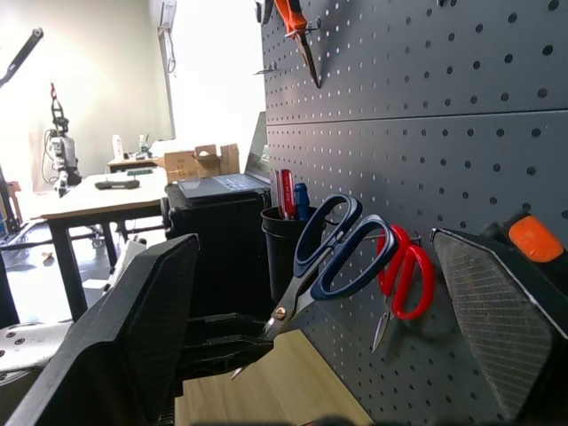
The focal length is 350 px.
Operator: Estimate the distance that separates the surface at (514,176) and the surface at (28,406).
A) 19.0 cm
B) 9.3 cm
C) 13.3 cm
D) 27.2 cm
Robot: D
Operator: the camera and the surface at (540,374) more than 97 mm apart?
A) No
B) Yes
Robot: A
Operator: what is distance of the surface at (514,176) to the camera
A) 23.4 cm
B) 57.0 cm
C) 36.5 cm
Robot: A
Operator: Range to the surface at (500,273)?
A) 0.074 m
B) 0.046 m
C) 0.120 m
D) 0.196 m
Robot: A
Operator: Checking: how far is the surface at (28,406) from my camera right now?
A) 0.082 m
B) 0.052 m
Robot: B
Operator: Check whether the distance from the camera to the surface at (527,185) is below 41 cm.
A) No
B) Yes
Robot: B
